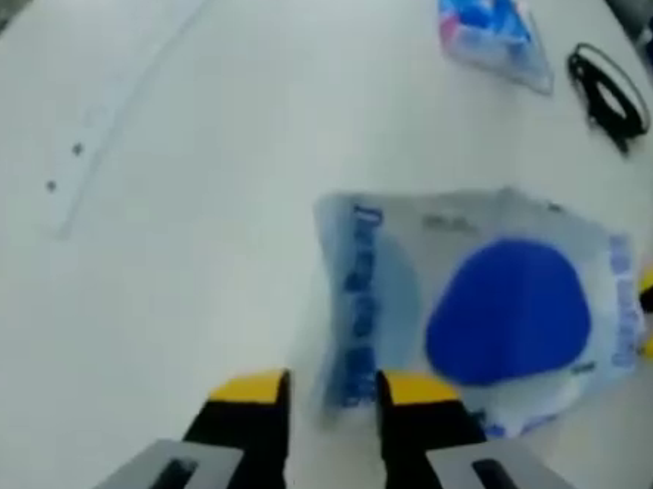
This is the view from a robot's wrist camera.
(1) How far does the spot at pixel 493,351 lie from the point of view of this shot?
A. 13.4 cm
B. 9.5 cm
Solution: A
